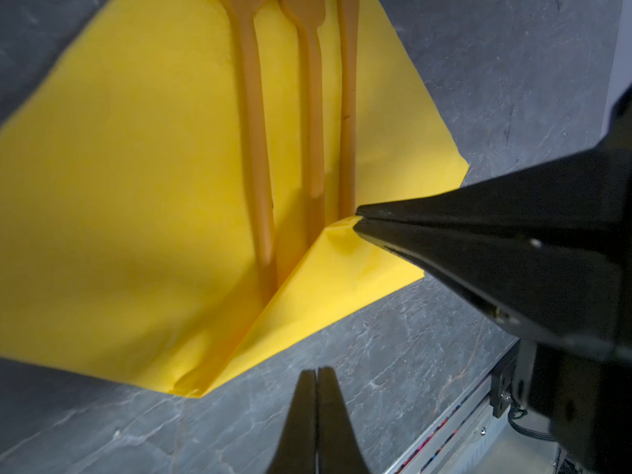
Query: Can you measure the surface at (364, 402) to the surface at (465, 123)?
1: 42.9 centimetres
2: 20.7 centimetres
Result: 2
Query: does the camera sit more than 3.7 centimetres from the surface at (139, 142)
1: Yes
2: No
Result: 1
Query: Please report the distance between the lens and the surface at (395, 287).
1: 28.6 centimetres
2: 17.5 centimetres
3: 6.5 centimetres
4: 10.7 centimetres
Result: 2
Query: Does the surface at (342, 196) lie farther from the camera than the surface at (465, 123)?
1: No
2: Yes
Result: 1
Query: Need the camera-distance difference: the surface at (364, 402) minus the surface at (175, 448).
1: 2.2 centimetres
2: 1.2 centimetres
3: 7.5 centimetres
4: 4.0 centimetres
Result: 3
